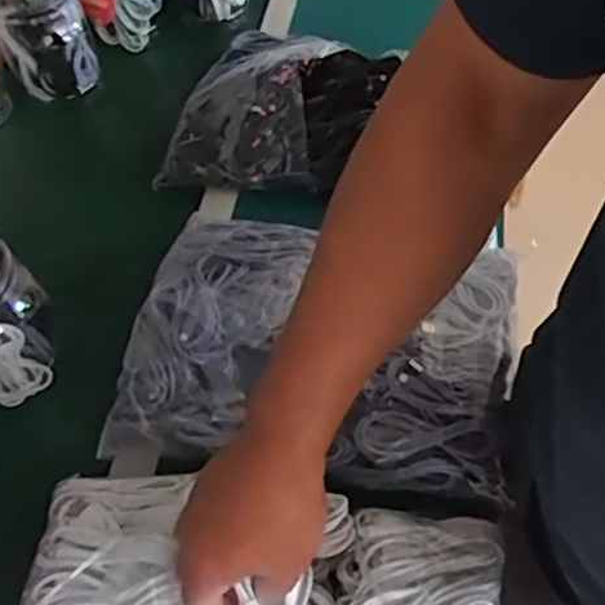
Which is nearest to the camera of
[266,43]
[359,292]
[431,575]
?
[359,292]

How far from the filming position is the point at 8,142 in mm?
927

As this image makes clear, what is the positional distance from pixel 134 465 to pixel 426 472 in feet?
0.825

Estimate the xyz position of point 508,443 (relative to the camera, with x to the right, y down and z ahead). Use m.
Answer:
(0.159, 0.108, 0.568)

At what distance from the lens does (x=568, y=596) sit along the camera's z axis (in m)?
0.449

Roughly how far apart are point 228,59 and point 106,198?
258mm

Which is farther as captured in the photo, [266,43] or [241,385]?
[266,43]

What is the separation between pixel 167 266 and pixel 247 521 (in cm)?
33.2

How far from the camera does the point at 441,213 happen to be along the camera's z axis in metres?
0.404

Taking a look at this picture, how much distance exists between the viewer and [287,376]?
1.402 feet

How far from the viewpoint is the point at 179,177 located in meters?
0.827

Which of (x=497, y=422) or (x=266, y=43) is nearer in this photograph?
(x=497, y=422)

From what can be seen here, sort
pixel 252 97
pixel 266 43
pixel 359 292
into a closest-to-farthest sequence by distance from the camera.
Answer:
pixel 359 292 < pixel 252 97 < pixel 266 43

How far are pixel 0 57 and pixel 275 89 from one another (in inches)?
13.85

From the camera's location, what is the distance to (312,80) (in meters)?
0.889

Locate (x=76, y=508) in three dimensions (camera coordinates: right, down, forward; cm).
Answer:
(-17.3, 15.9, 60.3)

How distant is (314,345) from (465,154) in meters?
0.134

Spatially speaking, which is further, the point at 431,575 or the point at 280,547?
the point at 431,575

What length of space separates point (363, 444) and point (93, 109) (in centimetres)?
60.3

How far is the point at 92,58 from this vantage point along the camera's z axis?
0.909m

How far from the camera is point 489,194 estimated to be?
40.9cm

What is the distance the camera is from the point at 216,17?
0.996 m

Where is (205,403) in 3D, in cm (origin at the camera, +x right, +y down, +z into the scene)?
(-8.3, 8.8, 67.1)
